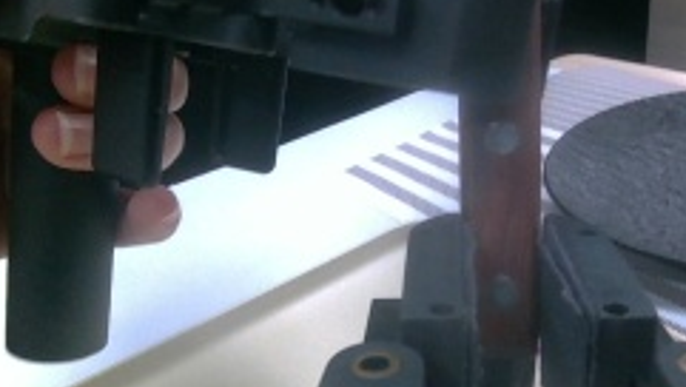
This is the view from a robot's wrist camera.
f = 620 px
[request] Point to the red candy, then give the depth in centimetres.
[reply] not in frame
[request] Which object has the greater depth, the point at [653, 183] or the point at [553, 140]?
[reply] the point at [553, 140]
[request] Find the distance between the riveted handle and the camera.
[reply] 8.3 centimetres
